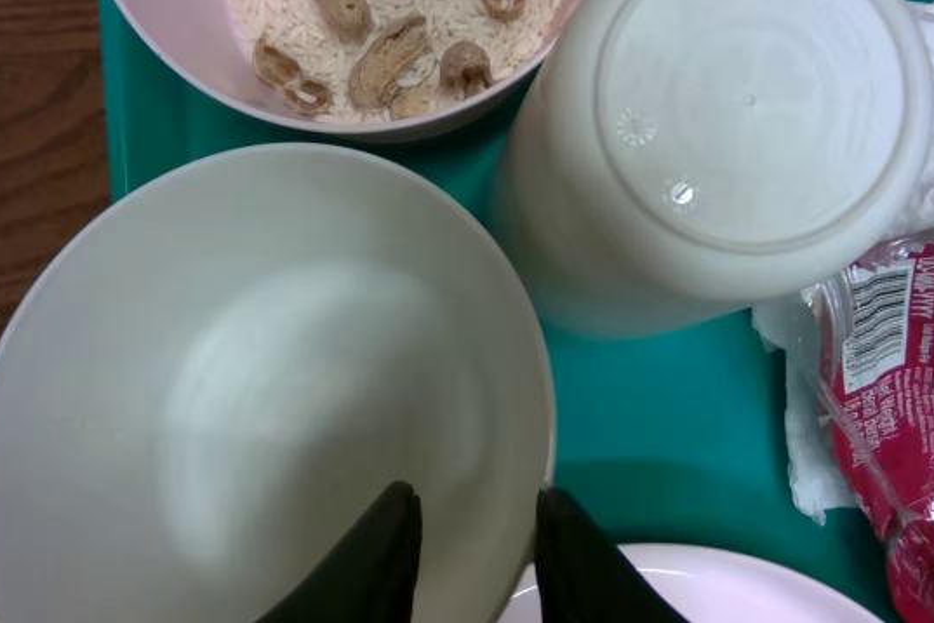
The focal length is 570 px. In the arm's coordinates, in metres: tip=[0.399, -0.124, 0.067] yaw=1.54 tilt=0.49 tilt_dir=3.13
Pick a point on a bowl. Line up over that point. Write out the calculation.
Bowl: at (272, 354)
Going straight down, the gripper lands at: (478, 463)
Offset right in the picture ~ -0.052 m
Offset up in the picture ~ 0.024 m
Picture right, in the arm's axes = (cos(yaw), sin(yaw)) = (cos(1.54), sin(1.54)) = (0.031, 1.000)
Picture up, in the arm's axes = (-sin(yaw), cos(yaw)) = (-1.000, 0.031)
Move = offset right * picture right + offset up * picture up = -0.052 * (0.031, 1.000) + 0.024 * (-1.000, 0.031) = (-0.026, -0.051) m
Goal = tip + move = (0.399, -0.124) + (-0.026, -0.051) = (0.373, -0.175) m
Distance to move = sqrt((-0.026)**2 + (-0.051)**2) = 0.057 m
Lined up before moving (within 0.02 m)? 0.057 >= 0.02, so no
